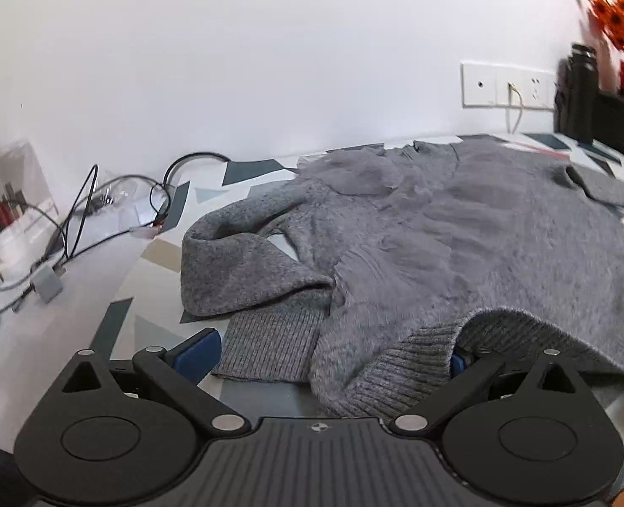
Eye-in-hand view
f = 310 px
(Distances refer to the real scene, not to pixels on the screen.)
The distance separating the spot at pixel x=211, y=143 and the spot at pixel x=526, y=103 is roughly 65.5 cm.
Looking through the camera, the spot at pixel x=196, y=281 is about 24.0 cm away.
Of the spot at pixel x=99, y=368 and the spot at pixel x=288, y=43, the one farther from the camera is the spot at pixel x=288, y=43.
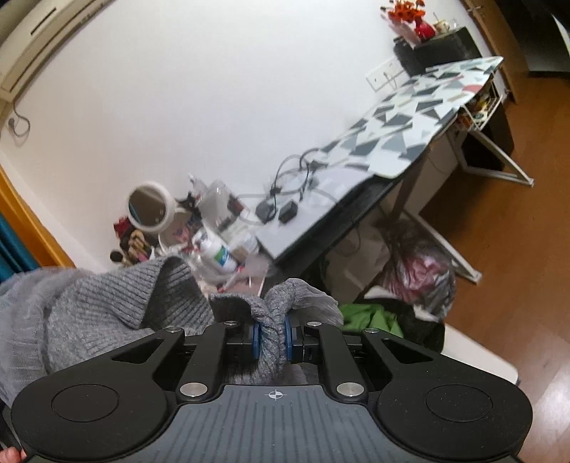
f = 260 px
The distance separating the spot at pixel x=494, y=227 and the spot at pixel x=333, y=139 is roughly 99.2 cm.
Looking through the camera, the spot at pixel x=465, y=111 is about 66.0 cm away.
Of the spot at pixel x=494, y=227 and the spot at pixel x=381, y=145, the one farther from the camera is the spot at pixel x=494, y=227.
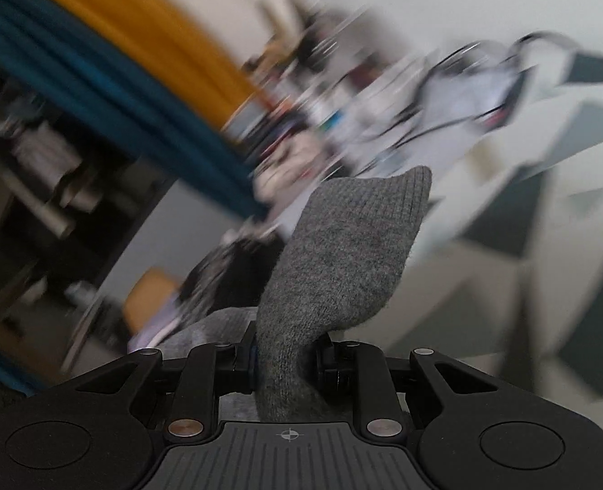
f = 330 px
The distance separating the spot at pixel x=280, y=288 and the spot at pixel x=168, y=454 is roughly 6.1 cm.
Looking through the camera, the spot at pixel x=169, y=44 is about 115.4 cm away.
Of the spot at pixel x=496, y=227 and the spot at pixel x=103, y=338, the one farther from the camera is the spot at pixel x=103, y=338.
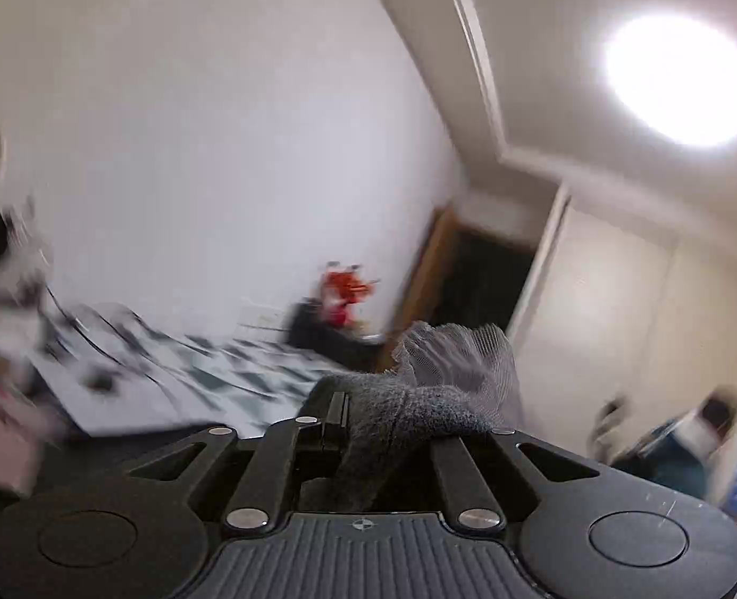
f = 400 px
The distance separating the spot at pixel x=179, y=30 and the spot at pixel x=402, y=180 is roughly 156.6 cm.
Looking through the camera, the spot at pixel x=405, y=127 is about 209.6 cm away.
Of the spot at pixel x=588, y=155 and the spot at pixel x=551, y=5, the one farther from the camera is the spot at pixel x=588, y=155.
